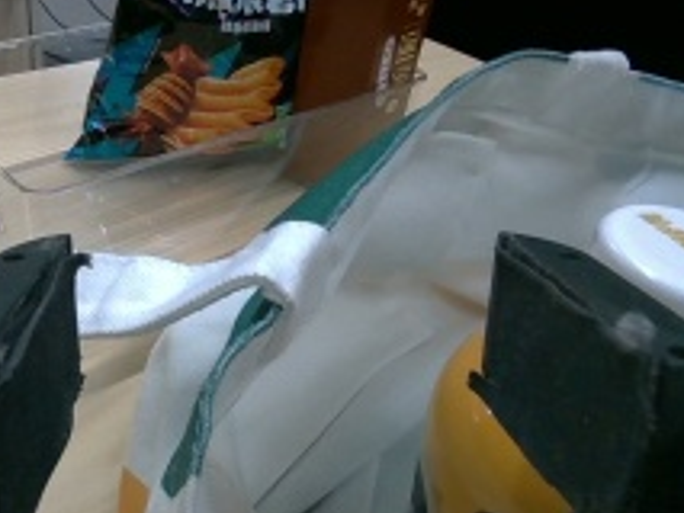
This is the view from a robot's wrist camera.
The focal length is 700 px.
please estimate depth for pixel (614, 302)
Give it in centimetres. Its depth is about 8.5 centimetres.
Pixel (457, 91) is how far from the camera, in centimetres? The depth is 22.1 centimetres.
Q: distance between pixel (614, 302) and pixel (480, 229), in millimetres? My estimate is 218 millimetres.
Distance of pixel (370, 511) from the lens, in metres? Estimated at 0.261 metres.
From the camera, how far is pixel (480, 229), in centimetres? Pixel (480, 229) sits about 30.1 centimetres away.
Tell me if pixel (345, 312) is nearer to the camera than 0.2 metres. No
